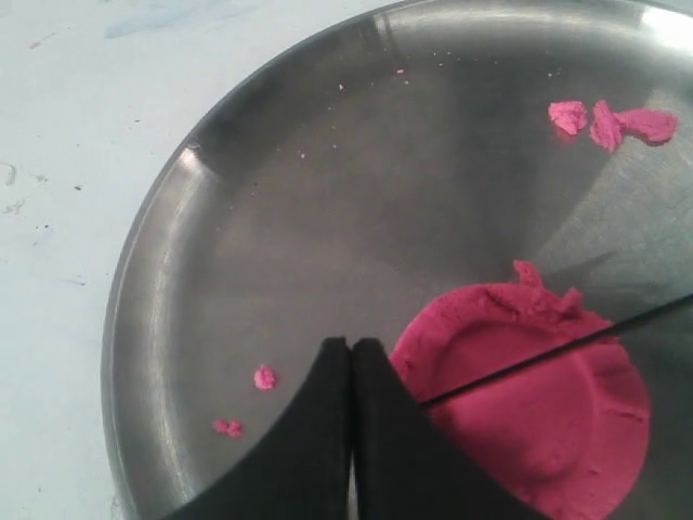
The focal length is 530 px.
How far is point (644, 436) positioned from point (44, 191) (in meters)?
0.231

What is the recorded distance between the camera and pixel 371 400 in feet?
0.291

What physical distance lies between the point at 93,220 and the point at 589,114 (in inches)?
7.89

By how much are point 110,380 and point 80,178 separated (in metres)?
0.102

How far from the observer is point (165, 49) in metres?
0.268

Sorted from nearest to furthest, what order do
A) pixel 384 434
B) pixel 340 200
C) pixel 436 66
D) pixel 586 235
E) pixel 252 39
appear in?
pixel 384 434
pixel 586 235
pixel 340 200
pixel 436 66
pixel 252 39

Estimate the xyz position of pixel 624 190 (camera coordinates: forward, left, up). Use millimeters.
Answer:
(189, -98, 16)

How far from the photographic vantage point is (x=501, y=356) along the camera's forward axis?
137 millimetres

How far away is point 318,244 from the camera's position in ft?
0.639

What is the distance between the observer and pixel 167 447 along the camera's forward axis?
0.523 ft

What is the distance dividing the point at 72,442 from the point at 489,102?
19.6cm

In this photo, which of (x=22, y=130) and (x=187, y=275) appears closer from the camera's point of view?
(x=187, y=275)

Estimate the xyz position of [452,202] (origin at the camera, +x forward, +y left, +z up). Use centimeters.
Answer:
(19.7, -3.9, 1.2)

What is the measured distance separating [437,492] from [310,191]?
153 millimetres

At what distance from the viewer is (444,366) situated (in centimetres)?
13.7

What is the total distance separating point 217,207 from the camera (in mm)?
204

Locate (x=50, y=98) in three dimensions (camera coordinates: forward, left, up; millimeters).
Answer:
(258, 141, 66)

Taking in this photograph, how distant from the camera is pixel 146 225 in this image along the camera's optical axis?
0.193 meters

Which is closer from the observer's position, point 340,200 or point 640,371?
point 640,371

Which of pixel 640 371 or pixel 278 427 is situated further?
pixel 640 371

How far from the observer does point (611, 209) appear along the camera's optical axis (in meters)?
0.186

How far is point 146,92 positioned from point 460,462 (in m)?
0.232

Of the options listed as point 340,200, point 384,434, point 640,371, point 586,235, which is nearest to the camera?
point 384,434
